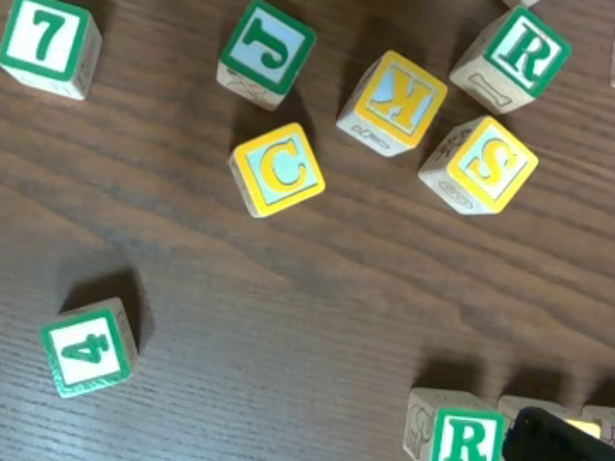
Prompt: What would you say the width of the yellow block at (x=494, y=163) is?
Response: roughly 0.030 m

